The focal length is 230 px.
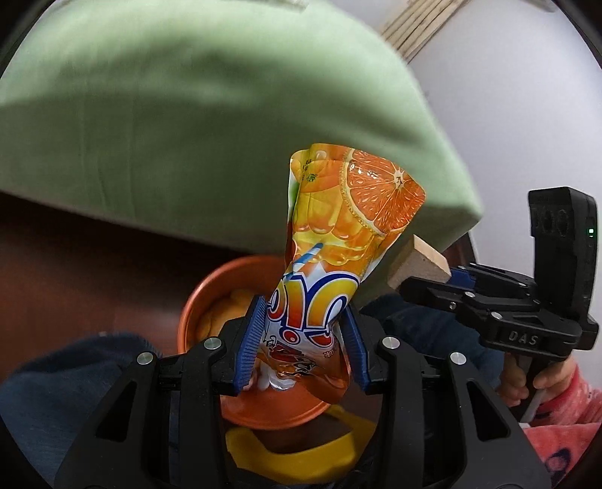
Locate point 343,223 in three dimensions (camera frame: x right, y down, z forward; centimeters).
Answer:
(1.6, -0.9, 9.1)

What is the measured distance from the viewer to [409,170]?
208 mm

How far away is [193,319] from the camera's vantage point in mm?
274

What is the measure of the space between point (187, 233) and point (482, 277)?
344 mm

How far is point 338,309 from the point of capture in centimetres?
9.6

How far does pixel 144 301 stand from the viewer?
0.438 metres

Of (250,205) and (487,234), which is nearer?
(250,205)

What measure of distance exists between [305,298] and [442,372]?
6.3 centimetres

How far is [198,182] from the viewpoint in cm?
21.1

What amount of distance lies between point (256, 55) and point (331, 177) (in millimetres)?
119

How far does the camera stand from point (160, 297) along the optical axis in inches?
18.01

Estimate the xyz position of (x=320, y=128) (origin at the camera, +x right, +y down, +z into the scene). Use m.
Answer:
(0.014, -0.095, 0.172)

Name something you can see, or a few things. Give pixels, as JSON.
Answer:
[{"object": "floor", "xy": [75, 271]}]

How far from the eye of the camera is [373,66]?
0.542 feet

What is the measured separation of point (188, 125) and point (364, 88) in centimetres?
14.6

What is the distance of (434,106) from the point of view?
142.6cm

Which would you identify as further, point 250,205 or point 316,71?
point 250,205
